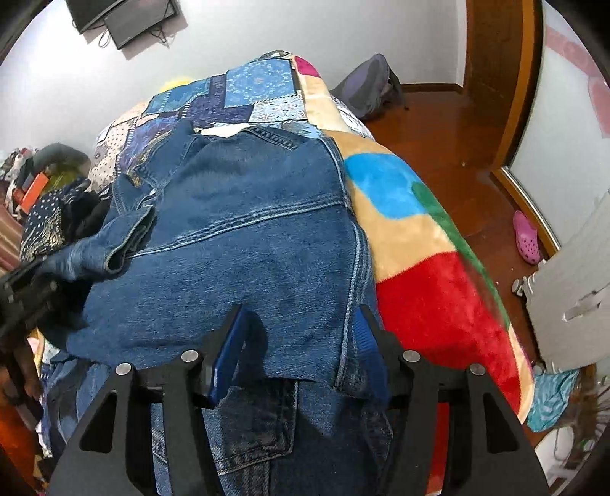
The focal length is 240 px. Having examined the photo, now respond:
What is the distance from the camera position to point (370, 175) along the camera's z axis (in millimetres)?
222

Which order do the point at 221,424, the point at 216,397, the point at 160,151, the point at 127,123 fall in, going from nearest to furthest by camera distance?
the point at 216,397 → the point at 221,424 → the point at 160,151 → the point at 127,123

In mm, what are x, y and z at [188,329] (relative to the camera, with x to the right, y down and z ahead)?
(-62, 44, 119)

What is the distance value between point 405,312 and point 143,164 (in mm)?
375

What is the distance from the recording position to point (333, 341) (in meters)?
0.11

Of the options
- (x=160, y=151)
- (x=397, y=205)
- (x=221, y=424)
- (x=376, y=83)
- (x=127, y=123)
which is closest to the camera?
(x=221, y=424)

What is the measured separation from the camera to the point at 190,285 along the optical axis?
5.22 inches

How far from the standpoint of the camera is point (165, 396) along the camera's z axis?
0.05 m

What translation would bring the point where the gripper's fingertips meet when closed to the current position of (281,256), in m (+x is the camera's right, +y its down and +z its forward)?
(-0.011, -0.034, 0.011)

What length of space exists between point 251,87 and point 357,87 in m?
0.85

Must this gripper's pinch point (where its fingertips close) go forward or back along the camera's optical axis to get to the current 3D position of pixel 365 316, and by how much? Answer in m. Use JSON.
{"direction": "back", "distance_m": 0.027}

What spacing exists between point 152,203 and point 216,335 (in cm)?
26.3

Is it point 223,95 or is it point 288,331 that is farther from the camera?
point 223,95

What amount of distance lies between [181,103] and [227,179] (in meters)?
0.56

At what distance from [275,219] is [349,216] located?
0.05 metres

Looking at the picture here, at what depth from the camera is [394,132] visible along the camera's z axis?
43.32 inches

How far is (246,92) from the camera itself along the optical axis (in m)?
0.53

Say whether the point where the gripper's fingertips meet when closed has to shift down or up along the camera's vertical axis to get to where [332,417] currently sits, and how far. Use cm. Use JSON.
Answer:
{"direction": "down", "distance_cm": 4.4}

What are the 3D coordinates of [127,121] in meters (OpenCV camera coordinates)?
(-0.546, -0.422, 0.518)

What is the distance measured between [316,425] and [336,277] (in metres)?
0.08

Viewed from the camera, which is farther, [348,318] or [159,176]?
[159,176]

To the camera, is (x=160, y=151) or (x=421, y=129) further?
(x=421, y=129)

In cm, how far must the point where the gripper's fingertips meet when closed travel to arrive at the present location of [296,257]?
3.5

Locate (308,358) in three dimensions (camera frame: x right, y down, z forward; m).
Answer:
(0.005, 0.052, 0.108)

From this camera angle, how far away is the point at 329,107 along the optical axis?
0.51 metres

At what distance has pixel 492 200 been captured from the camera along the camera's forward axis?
766mm

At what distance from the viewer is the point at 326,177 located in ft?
0.60
